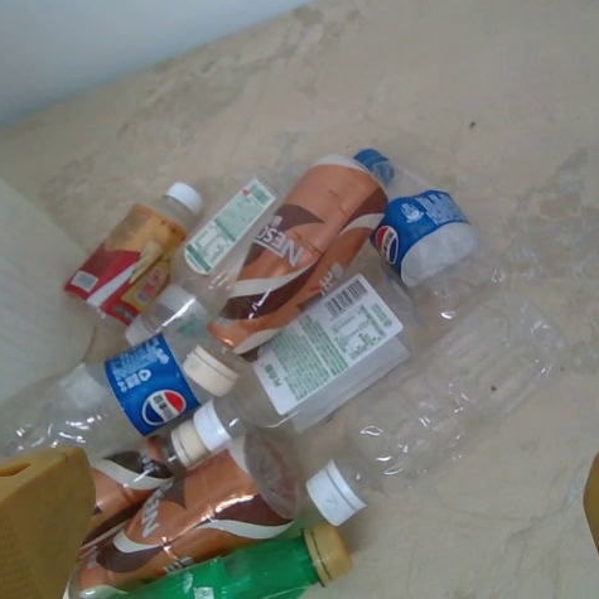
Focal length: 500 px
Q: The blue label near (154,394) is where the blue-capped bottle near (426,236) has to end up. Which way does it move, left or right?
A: Left.
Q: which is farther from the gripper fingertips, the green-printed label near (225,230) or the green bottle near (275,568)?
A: The green-printed label.
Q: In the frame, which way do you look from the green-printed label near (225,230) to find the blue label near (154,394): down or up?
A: Down.
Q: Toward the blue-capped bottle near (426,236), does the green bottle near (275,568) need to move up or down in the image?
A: Up.
